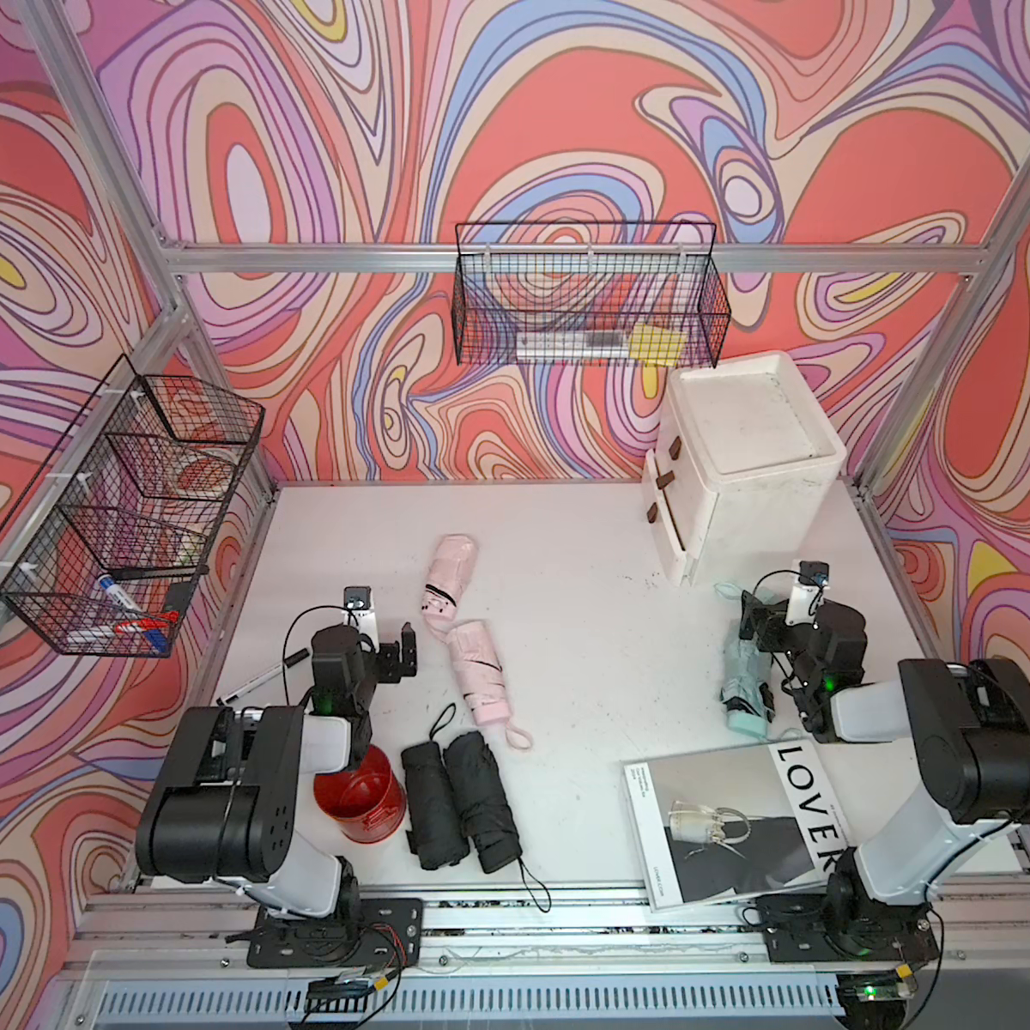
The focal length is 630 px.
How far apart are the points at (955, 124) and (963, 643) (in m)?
0.73
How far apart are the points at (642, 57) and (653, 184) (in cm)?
14.3
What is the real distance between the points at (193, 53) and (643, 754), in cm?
104.8
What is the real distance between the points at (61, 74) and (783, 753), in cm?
121.4
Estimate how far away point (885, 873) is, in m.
0.62
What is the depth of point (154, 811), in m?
0.46
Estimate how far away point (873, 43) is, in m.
0.74
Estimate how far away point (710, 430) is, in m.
0.97
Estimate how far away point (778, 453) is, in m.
0.93
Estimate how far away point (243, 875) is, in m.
0.46
